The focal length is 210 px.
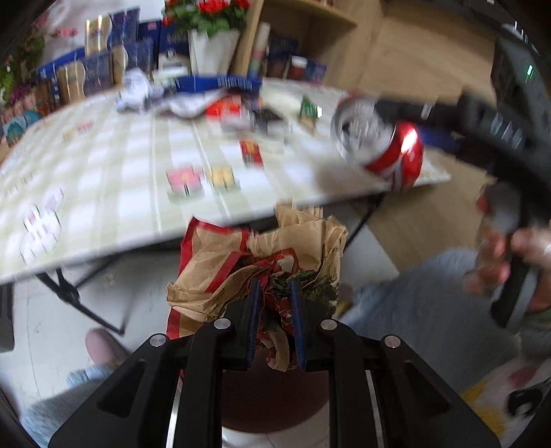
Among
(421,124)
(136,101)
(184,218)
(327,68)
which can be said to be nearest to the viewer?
(421,124)

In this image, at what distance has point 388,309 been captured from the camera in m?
0.348

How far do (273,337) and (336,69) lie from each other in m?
1.000

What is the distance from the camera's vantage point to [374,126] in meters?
0.129

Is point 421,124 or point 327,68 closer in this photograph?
point 421,124

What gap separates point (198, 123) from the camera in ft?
0.991

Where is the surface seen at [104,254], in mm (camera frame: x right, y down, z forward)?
(-152, 22, 144)

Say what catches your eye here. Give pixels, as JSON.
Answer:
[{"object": "crumpled brown paper bag", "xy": [253, 258]}]

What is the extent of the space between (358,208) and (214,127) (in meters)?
0.863

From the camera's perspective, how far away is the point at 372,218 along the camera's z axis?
0.933 metres

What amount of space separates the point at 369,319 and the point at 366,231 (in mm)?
645

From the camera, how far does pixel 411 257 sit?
0.775 meters

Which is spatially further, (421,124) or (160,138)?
(160,138)

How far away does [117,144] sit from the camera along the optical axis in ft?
0.763

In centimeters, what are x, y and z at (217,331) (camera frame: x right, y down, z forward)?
(-2.1, 3.8, 7.1)

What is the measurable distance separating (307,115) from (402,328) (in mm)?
427

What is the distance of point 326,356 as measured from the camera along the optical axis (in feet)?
0.206

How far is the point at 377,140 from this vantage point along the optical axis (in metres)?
0.133
